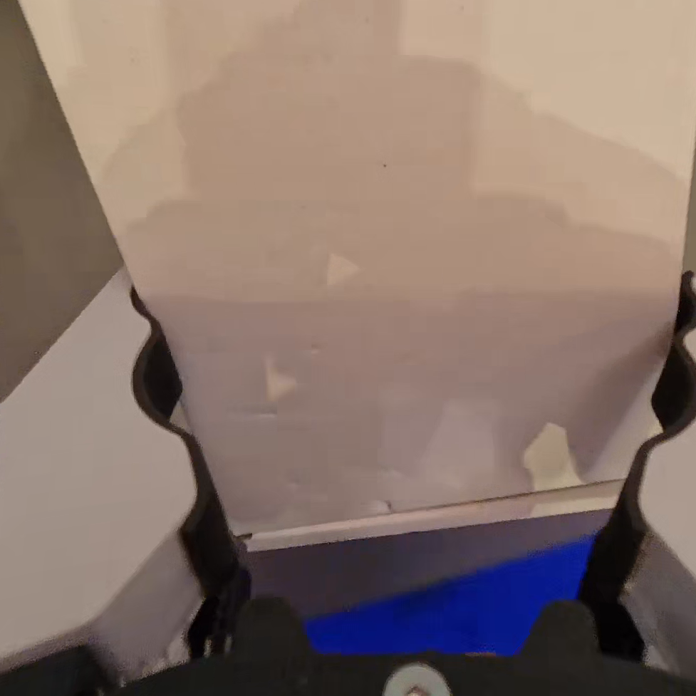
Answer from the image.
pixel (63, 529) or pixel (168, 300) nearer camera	pixel (63, 529)
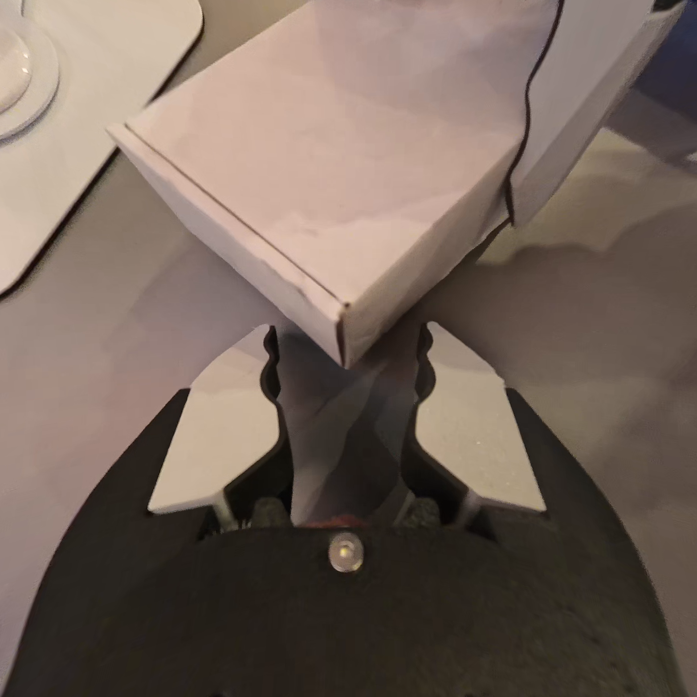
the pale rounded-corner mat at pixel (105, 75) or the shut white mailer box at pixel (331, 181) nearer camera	shut white mailer box
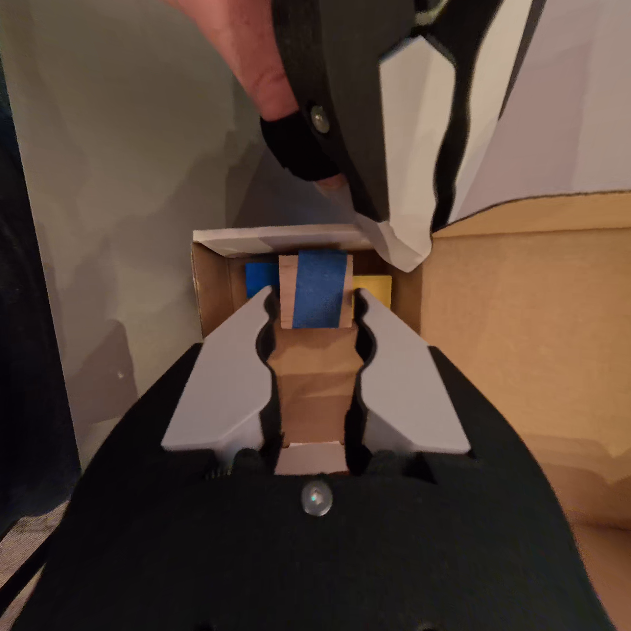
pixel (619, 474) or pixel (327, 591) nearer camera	pixel (327, 591)
